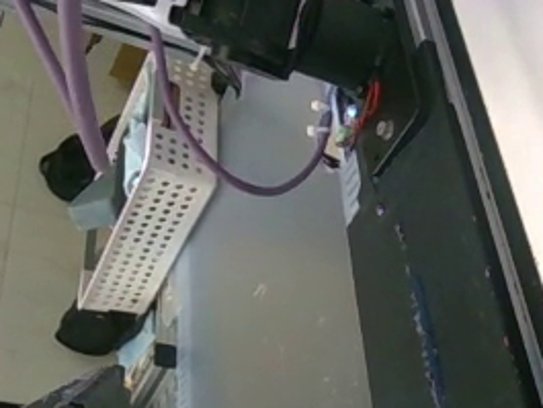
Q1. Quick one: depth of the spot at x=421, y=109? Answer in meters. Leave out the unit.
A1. 0.558

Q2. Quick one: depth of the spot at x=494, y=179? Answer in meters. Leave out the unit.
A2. 0.474

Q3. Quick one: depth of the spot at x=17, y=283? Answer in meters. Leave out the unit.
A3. 2.929

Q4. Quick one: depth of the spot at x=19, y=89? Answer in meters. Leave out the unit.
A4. 3.339

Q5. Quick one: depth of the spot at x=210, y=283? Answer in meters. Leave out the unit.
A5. 0.898

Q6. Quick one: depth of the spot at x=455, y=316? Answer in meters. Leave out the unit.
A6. 0.472

